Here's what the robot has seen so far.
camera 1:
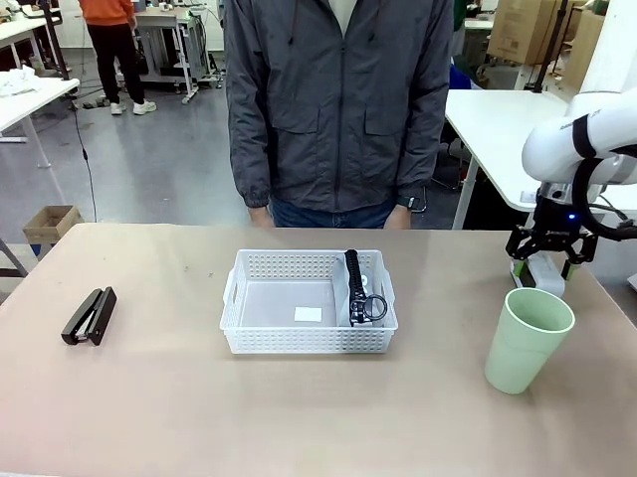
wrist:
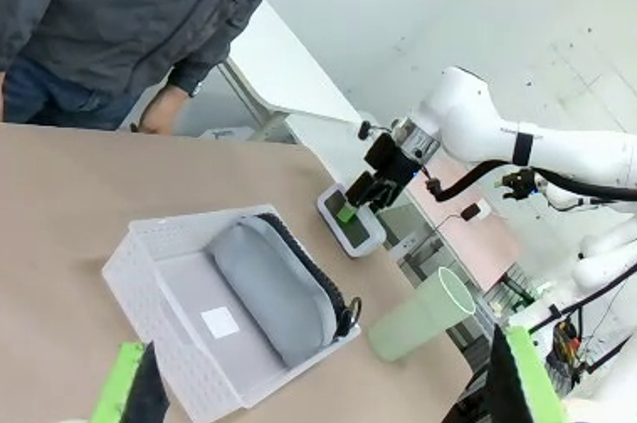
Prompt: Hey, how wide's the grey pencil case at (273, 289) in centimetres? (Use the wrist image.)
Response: about 9.9 centimeters

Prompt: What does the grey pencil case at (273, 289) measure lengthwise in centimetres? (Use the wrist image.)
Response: about 18.9 centimeters

